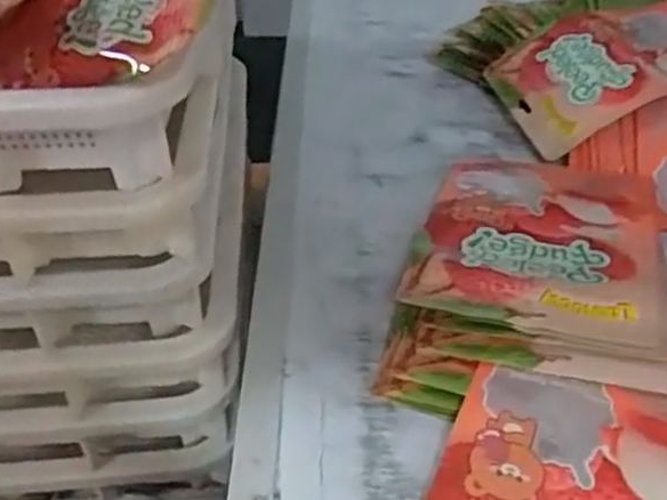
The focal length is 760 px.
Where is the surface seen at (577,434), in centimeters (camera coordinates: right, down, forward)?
(13.4, 10.1, 41.3)

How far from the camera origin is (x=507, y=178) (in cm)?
59.2

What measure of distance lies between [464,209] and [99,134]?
10.55 inches

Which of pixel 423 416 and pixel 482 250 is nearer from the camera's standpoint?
pixel 423 416

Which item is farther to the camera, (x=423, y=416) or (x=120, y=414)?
(x=120, y=414)

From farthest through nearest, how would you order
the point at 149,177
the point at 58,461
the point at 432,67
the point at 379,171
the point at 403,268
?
the point at 432,67 → the point at 379,171 → the point at 58,461 → the point at 403,268 → the point at 149,177

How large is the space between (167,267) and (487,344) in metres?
0.206

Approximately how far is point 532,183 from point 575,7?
33.3cm

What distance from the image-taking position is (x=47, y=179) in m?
0.446

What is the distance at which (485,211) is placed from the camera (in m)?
0.556

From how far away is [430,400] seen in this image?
0.449 m

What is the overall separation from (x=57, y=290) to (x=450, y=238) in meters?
0.261

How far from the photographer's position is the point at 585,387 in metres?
0.433

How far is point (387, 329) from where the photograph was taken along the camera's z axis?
1.675 ft

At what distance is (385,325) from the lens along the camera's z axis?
514 mm

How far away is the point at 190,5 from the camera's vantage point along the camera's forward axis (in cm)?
42.7

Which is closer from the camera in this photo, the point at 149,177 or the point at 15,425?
the point at 149,177

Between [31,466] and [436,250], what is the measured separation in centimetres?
35.2

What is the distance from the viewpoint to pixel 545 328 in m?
0.451

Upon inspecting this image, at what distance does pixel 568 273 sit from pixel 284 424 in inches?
8.12

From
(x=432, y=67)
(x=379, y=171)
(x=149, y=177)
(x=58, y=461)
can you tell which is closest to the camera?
(x=149, y=177)

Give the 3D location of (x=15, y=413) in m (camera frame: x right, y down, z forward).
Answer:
(-0.230, 0.119, 0.558)

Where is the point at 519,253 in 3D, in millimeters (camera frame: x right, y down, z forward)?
(126, 3, 514)
